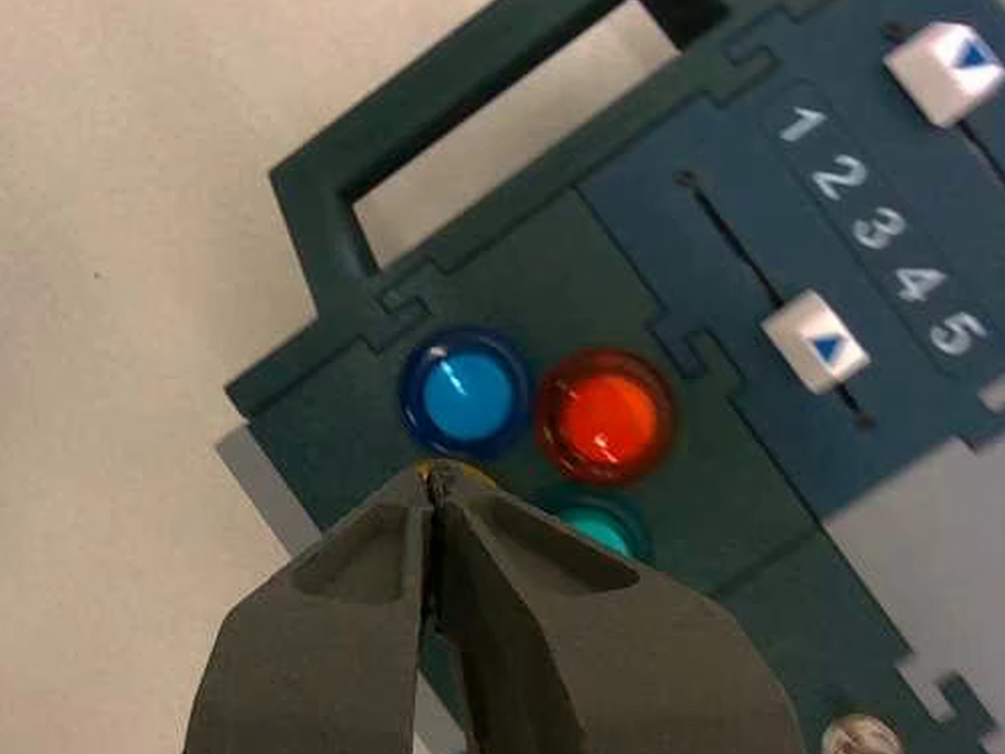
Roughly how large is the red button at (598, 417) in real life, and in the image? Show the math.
Real size ~ 3.0 cm
Opposite edges: (538, 417), (671, 417)
Apparent size = 671 - 538 = 133 px
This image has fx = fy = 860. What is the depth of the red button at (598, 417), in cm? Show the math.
Distance from the camera = focal length * real size / apparent size = 860 * 3.0 / 133 = 19.4 cm
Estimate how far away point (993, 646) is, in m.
0.193
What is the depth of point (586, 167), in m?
0.199
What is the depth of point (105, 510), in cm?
31.2
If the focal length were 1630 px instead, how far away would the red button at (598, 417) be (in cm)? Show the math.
Distance from the camera = focal length * real size / apparent size = 1630 * 3.0 / 133 = 36.8 cm
